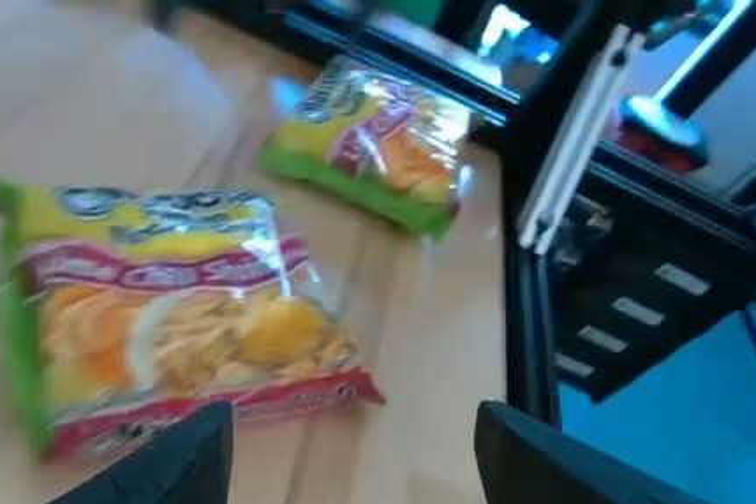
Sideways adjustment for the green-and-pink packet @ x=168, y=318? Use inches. 2.2 left
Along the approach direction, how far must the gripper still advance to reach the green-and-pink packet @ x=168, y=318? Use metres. 0.090
